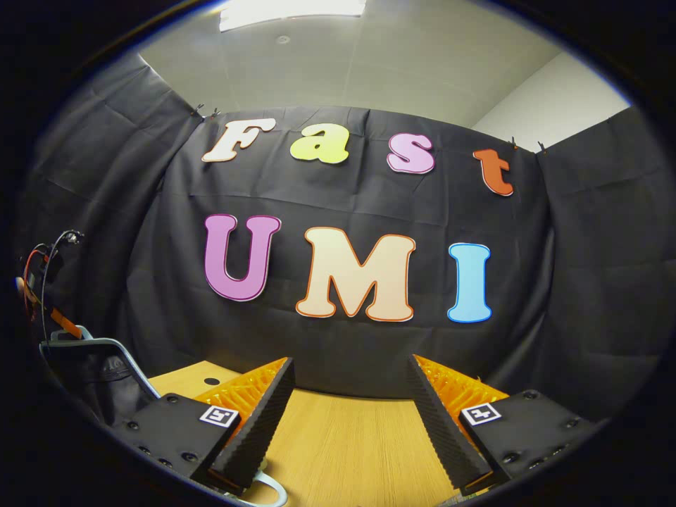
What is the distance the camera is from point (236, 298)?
66.9 cm

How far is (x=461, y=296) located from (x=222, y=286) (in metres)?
0.805

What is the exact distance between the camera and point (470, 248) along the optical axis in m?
0.710

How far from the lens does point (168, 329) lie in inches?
26.20

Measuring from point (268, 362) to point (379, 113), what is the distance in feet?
4.188

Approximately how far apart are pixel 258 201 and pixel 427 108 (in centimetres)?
228.0

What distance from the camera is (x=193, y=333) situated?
2.186ft

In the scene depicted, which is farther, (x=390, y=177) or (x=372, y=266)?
(x=390, y=177)

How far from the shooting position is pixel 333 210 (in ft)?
2.449

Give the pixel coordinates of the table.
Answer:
(353,451)

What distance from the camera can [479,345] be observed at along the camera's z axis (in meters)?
0.620

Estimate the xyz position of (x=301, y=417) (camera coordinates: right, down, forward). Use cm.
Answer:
(-11.7, 52.7, 47.8)

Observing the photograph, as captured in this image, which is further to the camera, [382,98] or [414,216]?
[382,98]

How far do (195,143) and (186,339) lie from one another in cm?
103.4

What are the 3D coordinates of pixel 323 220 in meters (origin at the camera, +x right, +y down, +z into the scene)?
(-0.048, -0.124, 0.734)

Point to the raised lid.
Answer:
(92, 373)

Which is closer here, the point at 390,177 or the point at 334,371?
the point at 334,371

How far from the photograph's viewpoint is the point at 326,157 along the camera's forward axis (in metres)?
0.811

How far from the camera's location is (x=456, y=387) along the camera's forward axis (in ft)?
0.295
